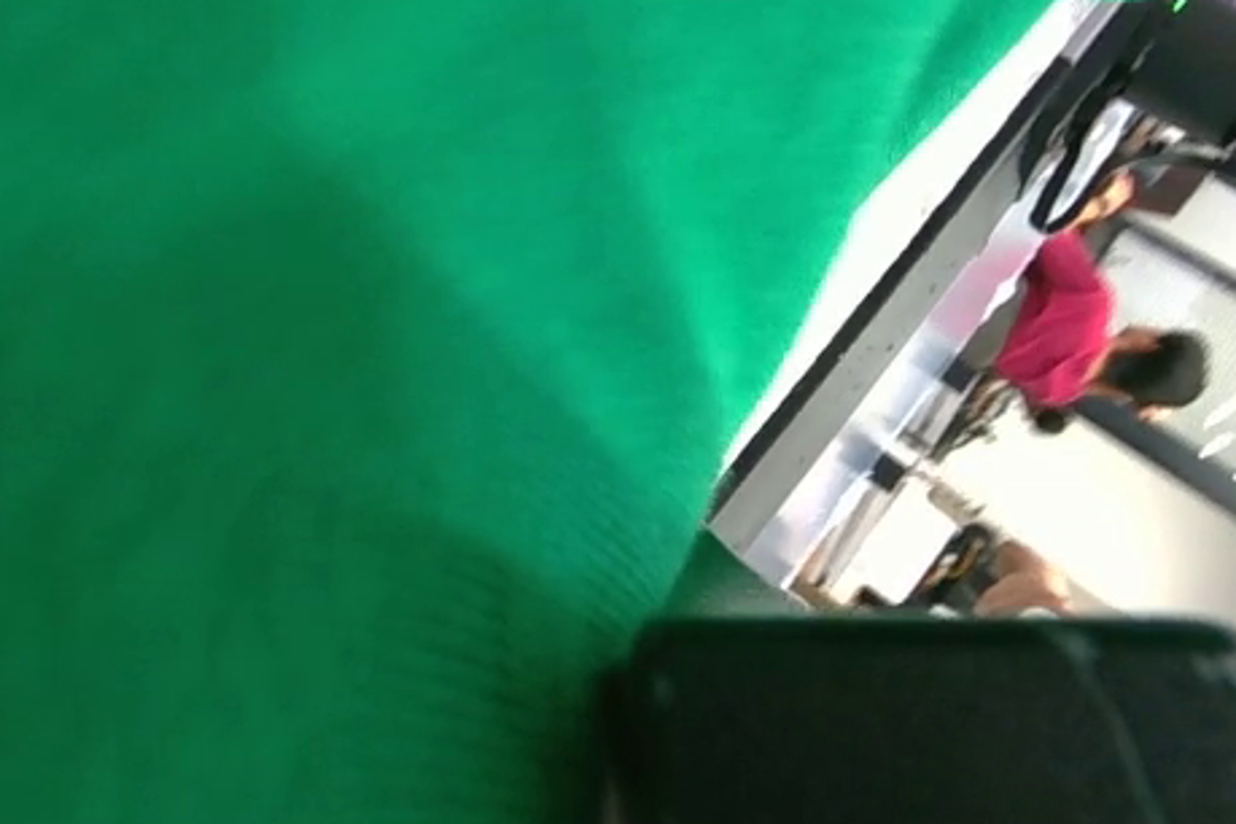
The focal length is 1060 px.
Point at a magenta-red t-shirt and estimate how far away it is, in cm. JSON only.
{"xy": [1059, 340], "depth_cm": 255.5}
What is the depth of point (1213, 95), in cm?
48.0
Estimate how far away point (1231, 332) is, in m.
3.453
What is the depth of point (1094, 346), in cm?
256.6
